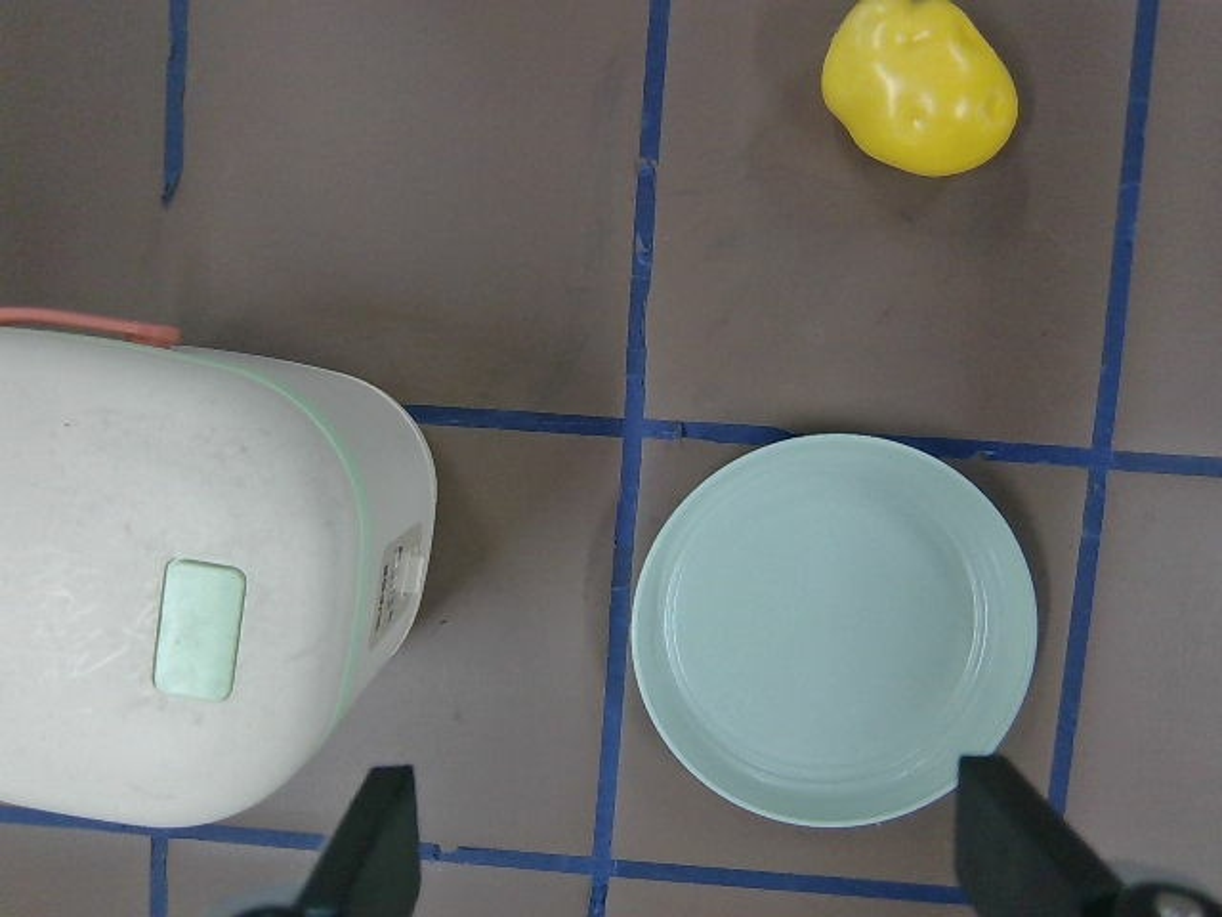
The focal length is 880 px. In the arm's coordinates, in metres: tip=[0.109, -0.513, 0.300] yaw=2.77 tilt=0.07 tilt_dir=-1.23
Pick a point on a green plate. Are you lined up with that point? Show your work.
Green plate: pixel (833, 612)
Spot straight below the gripper: (669, 553)
Error right in the picture: about 0.085 m
Error up in the picture: about -0.033 m
Picture right, in the arm's axes = (cos(yaw), sin(yaw)) = (cos(2.77), sin(2.77)) = (-0.932, 0.363)
Picture up, in the arm's axes = (-sin(yaw), cos(yaw)) = (-0.363, -0.932)
Move = error right * picture right + error up * picture up = 0.085 * (-0.932, 0.363) + (-0.033) * (-0.363, -0.932) = (-0.067, 0.062) m
Target = tip + move = (0.109, -0.513) + (-0.067, 0.062) = (0.042, -0.451) m
Distance to move = sqrt((-0.067)^2 + 0.062^2) = 0.091 m
Lined up (within 0.02 m)? 0.091 >= 0.02, so no
